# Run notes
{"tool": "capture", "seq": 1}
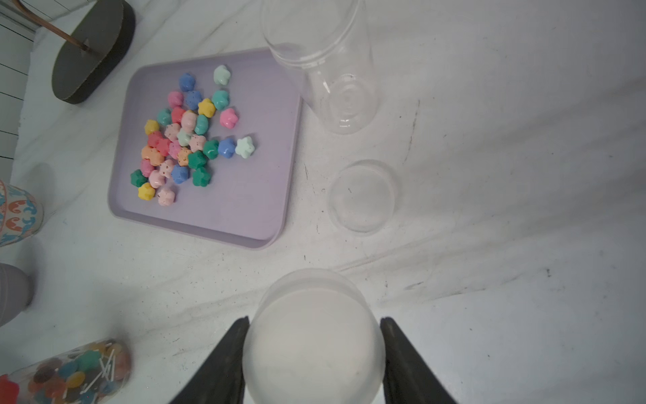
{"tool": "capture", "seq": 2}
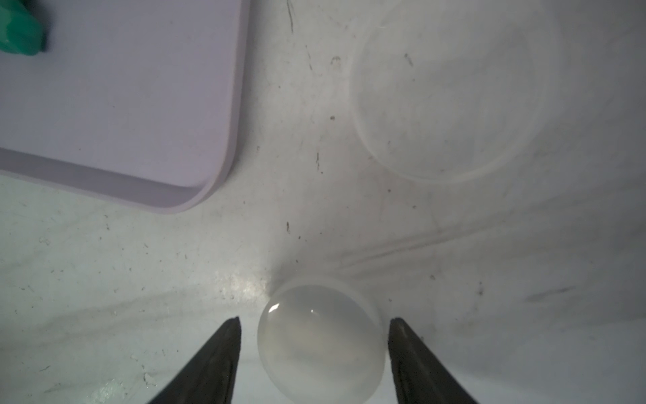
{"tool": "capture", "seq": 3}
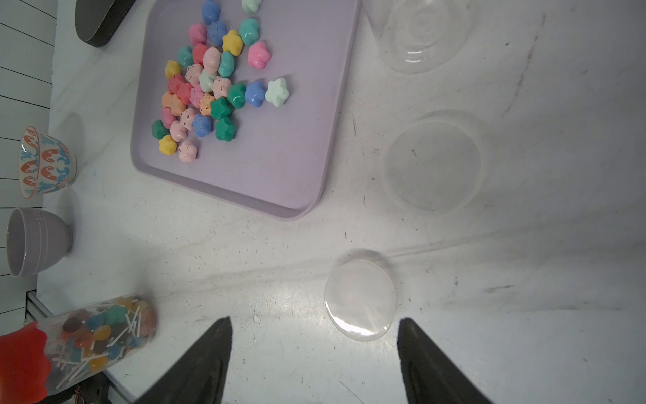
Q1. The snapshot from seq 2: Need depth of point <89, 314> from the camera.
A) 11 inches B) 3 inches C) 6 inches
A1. C

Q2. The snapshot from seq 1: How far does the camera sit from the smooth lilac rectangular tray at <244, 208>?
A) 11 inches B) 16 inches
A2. A

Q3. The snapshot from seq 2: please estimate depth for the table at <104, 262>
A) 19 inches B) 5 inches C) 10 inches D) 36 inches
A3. B

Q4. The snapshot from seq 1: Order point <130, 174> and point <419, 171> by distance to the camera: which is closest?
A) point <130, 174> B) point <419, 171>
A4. B

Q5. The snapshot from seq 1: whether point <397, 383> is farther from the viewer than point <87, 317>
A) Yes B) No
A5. B

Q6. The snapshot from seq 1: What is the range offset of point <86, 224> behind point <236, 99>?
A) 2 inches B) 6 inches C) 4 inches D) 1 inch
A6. C

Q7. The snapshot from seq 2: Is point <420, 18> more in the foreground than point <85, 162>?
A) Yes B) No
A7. A

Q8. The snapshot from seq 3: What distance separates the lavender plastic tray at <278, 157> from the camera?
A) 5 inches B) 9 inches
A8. B

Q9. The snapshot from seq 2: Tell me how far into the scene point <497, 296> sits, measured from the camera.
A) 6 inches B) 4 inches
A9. B

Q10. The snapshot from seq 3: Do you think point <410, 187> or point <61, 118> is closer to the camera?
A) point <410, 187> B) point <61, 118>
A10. A

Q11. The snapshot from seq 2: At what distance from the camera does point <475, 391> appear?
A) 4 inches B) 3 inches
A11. A

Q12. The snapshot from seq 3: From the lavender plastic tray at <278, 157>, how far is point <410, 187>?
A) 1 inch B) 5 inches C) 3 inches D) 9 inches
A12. B

